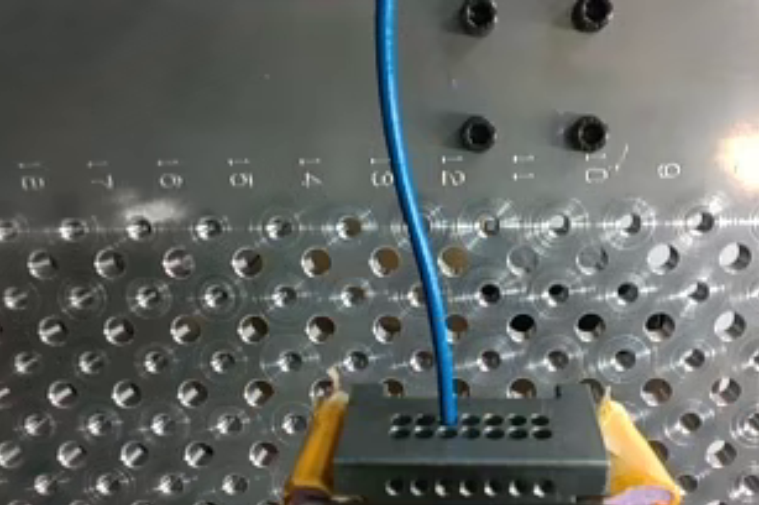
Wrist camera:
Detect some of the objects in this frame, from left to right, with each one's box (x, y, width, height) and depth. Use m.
- black bolt: [460, 116, 37, 37]; 0.205 m
- black bolt: [566, 116, 42, 37]; 0.204 m

